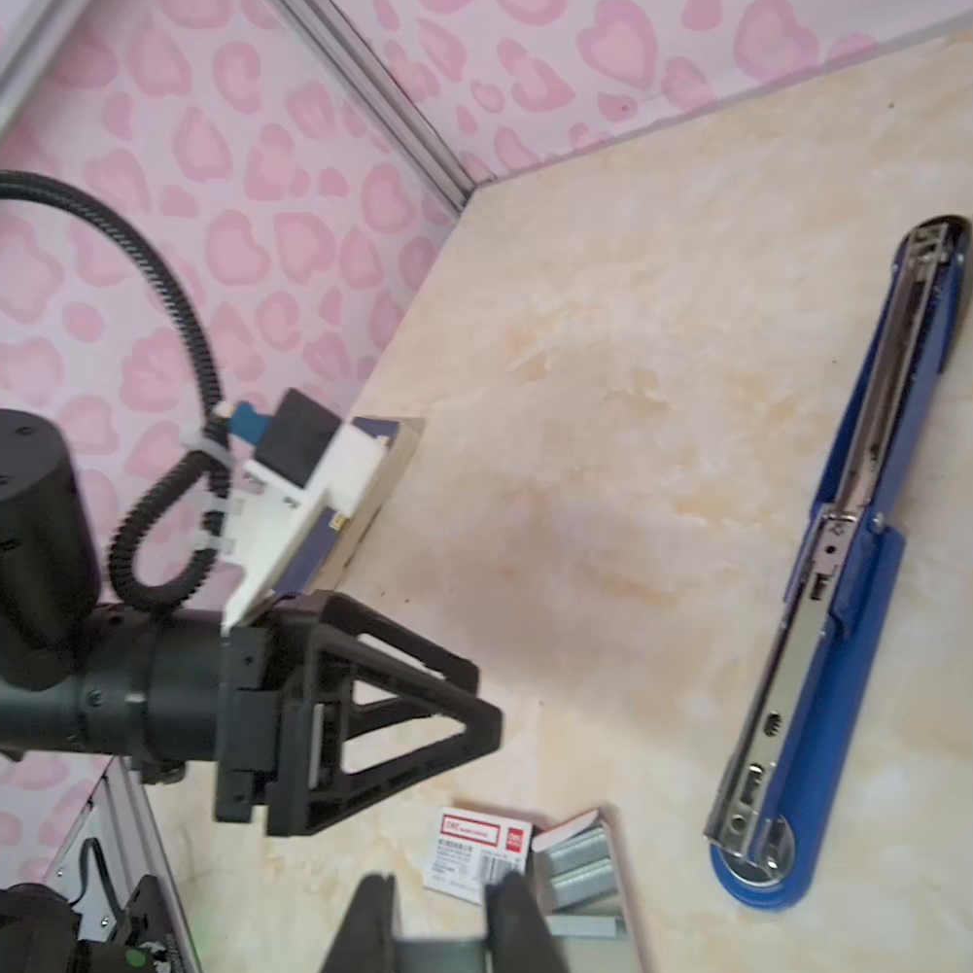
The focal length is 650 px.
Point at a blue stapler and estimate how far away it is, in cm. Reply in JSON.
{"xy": [770, 812], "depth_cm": 24.5}
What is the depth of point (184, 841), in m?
0.561
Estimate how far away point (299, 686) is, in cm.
22.9
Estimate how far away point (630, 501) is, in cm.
38.3
